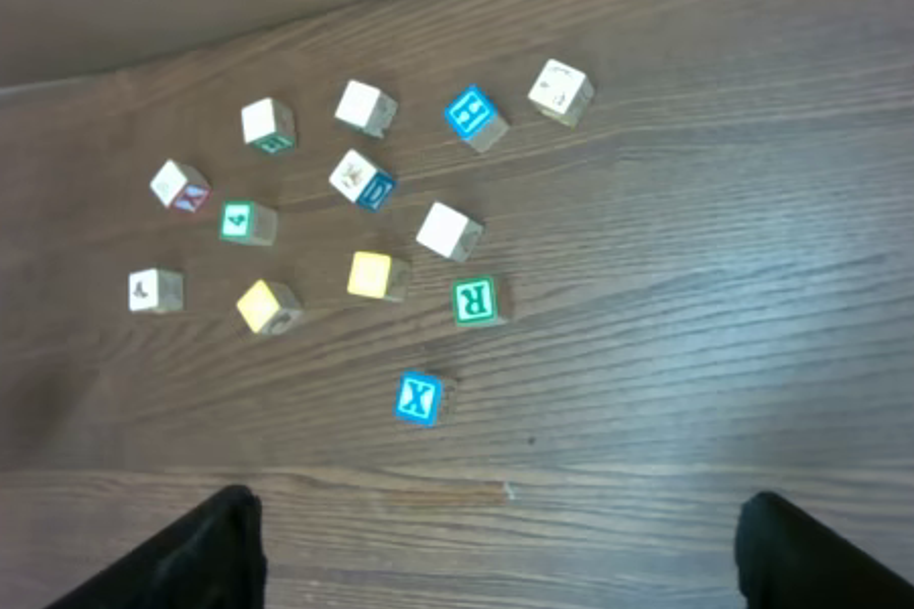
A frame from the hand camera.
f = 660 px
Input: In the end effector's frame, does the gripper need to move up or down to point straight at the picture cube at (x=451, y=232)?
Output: down
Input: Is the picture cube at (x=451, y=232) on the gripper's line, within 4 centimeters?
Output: no
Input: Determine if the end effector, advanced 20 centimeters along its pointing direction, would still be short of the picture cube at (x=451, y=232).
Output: yes
